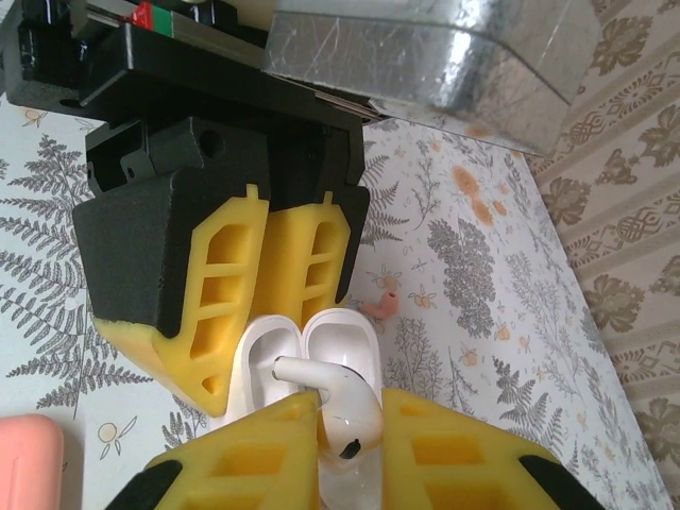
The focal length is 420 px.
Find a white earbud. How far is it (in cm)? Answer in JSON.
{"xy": [351, 408], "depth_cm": 8.5}
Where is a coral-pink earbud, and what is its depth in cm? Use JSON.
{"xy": [388, 307], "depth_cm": 31.3}
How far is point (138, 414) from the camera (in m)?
0.207
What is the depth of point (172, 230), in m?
0.085
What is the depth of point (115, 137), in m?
0.109
